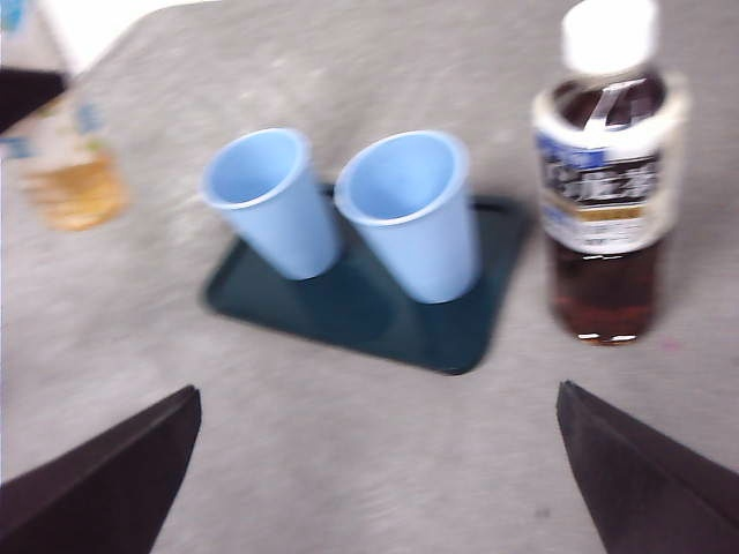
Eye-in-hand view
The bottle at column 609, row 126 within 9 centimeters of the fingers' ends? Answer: No
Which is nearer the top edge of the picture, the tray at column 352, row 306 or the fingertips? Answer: The tray at column 352, row 306 is nearer the top of the picture than the fingertips.
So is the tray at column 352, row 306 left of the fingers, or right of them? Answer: Left, I think.
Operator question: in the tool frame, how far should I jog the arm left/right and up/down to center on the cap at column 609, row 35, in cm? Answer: Aligning the claw with the cap at column 609, row 35 in the end effector's frame takes 8.6 centimeters right and 8.5 centimeters up.
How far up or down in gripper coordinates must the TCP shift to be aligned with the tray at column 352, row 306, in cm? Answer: The up/down offset of the tray at column 352, row 306 from the tool axis, in the tool frame, is 10.2 centimeters down.
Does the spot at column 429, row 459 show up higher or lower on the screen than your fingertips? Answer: In the picture, the spot at column 429, row 459 appears lower than the fingertips.
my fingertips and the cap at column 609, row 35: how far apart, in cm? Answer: The fingertips are 16.5 centimeters from the cap at column 609, row 35.
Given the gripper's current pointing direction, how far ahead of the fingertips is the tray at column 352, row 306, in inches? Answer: About 10.9 inches along the axis.
